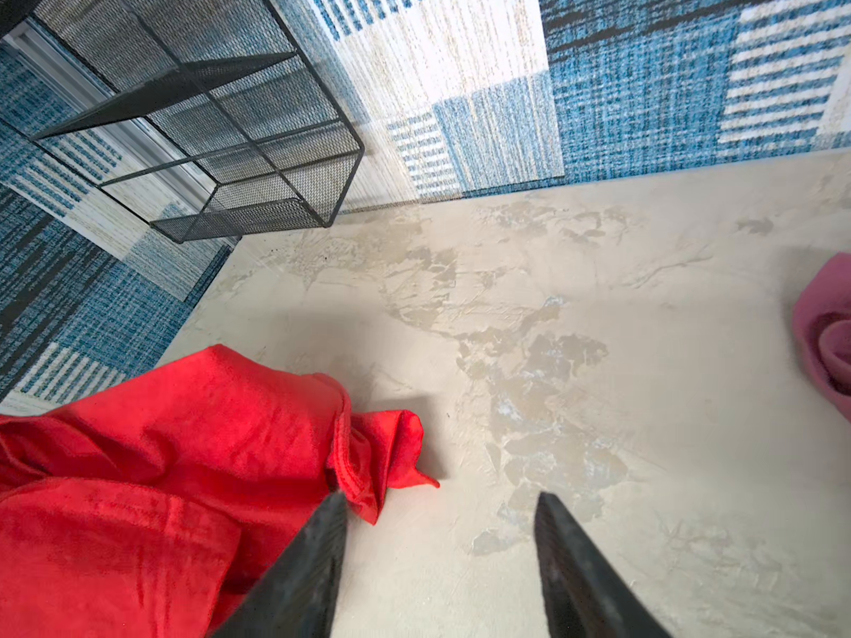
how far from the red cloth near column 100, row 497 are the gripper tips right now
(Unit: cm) Measured from the fingertips, the red cloth near column 100, row 497 is 21.2 cm away.
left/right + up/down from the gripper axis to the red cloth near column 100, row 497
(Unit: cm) The alignment correction needed for the red cloth near column 100, row 497 in the gripper's own frame is 18.1 cm to the left and 8.3 cm down.
